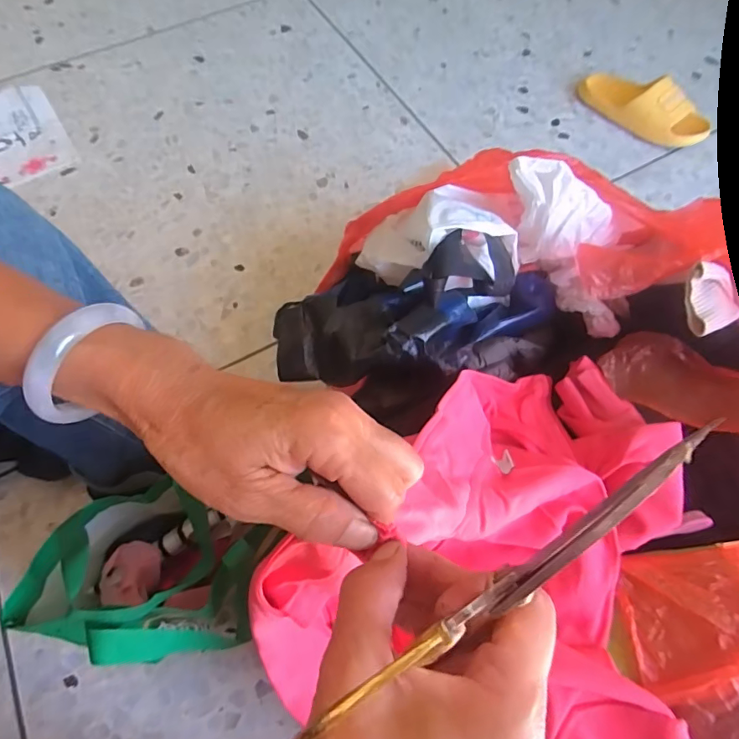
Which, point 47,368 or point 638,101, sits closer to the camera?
point 47,368

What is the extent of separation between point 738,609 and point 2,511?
0.841m

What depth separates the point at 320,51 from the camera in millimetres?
1088

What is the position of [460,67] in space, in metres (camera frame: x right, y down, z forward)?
(0.195, -0.649, 1.030)

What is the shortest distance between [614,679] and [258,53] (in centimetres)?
124.8

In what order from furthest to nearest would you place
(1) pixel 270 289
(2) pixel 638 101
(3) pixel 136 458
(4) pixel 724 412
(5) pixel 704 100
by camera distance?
(5) pixel 704 100 > (2) pixel 638 101 > (1) pixel 270 289 > (3) pixel 136 458 > (4) pixel 724 412

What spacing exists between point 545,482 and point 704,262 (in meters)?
0.243

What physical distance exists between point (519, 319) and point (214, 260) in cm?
54.9

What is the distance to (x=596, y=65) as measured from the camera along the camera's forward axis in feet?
3.447

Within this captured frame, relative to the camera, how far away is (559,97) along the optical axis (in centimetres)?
98.6

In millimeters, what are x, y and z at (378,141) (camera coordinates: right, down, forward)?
(17, -449, 943)

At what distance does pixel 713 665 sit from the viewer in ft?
1.281

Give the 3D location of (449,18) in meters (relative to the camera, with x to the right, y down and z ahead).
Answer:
(0.187, -0.818, 1.118)

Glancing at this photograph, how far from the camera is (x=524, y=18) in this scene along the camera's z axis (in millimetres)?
1112

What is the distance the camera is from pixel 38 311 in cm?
20.5

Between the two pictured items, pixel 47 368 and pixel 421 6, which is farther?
pixel 421 6

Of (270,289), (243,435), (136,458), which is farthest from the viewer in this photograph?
(270,289)

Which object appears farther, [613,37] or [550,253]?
[613,37]

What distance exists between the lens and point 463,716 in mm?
152

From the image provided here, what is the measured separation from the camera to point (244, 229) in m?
0.855

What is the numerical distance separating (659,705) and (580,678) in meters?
0.061

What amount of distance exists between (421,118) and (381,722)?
3.354 feet

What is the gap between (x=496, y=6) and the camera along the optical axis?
1129 mm
